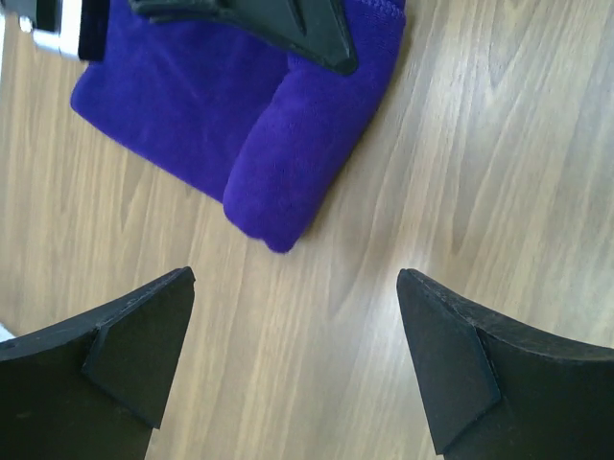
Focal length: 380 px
est. distance the surface at [87, 255] to the surface at [581, 175]	0.416 m
the surface at [530, 107] / the surface at [128, 281] distance	0.349 m
range to the surface at [530, 107]	0.206 m
viewer distance to the surface at [122, 98]	0.332 m
depth to the surface at [128, 281]	0.354 m
depth of the surface at [351, 328]	0.259 m
distance from camera to the surface at [226, 138]	0.291 m
the surface at [351, 328] / the surface at [122, 98] distance	0.281 m
